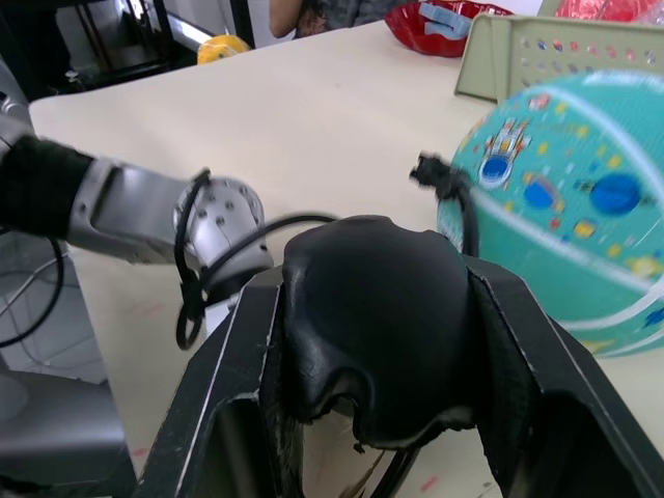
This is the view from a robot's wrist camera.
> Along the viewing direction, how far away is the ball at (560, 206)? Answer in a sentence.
From the lens, the ball at (560, 206) is about 7.5 in away.
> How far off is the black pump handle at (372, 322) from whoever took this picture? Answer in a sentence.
The distance from the camera to the black pump handle at (372, 322) comes out to 2.5 in.
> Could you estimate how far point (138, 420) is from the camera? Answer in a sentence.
Point (138, 420) has a depth from the camera of 10.2 in.
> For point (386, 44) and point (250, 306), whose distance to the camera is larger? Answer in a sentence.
Between point (386, 44) and point (250, 306), the one lying at greater depth is point (386, 44).
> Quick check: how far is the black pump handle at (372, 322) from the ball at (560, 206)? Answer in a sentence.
A string stretched from the black pump handle at (372, 322) to the ball at (560, 206) would measure 6.5 in.
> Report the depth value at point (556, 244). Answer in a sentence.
Point (556, 244) has a depth from the camera of 7.6 in.
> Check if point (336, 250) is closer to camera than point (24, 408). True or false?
true
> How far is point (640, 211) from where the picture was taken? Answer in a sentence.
The depth of point (640, 211) is 6.9 in.
